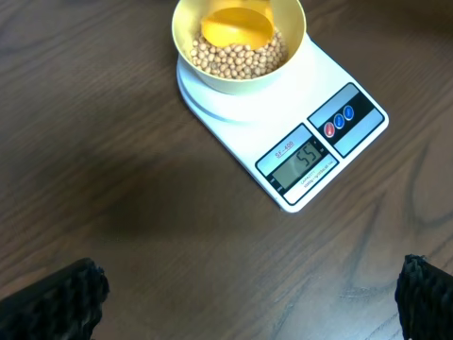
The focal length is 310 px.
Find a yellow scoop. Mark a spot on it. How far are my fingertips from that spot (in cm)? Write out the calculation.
Where the fingertips would meet: at (250, 279), depth ≈ 9.5 cm
Yellow scoop: at (237, 23), depth ≈ 30.1 cm
Ahead = object depth − fingertip depth = 30.1 − 9.5 = 20.6 cm
Right of the fingertips ≈ -1.5 cm
Down from the fingertips ≈ -17.9 cm
Straight-line distance = √(ahead² + right² + down²) = √(20.6² + (-1.5)² + (-17.9)²) = 27.3 cm
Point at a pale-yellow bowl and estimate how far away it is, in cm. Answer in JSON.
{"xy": [252, 85], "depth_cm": 26.5}
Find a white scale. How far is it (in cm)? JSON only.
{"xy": [295, 128], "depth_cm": 30.8}
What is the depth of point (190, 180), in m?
0.311
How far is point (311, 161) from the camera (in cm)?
30.4
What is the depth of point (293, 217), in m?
0.303
